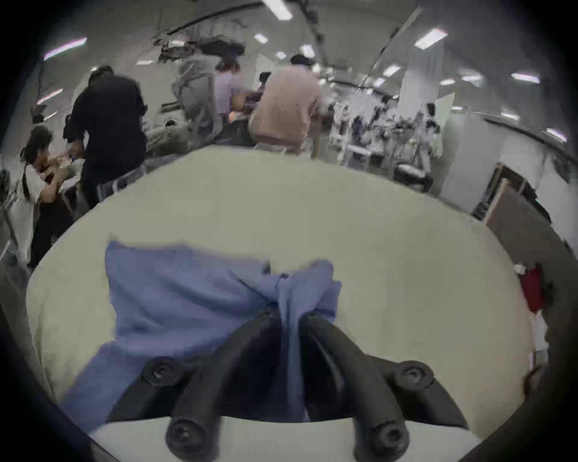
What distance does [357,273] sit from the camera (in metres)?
0.282

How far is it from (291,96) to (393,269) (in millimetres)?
1121

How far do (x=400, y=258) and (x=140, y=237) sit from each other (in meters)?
0.571

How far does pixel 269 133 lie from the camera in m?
1.014

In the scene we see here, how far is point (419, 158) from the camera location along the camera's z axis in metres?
2.182

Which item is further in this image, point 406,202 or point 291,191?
point 406,202

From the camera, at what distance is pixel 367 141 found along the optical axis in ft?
9.825

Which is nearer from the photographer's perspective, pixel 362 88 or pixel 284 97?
pixel 284 97

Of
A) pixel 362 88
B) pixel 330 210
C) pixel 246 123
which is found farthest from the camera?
pixel 362 88

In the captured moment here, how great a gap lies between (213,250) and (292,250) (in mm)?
144

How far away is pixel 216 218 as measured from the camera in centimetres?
35.6

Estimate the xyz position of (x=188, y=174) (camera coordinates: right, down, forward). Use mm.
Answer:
(-376, -212, 544)

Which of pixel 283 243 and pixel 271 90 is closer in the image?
pixel 283 243

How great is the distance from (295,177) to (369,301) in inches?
18.81

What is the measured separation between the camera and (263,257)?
0.947 feet

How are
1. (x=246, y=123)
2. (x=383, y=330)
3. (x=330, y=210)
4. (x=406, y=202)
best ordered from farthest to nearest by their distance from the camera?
1. (x=246, y=123)
2. (x=406, y=202)
3. (x=330, y=210)
4. (x=383, y=330)

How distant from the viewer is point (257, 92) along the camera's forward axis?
1.488 meters

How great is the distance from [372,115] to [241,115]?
2.880m

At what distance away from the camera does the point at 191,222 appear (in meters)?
0.336

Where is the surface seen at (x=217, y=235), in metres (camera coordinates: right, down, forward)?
(-0.140, 0.008, 0.315)

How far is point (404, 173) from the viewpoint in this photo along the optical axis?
2.272m

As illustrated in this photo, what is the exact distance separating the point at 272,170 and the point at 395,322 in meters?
0.604

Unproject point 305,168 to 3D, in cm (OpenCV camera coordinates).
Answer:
(6.7, -26.7, 69.3)
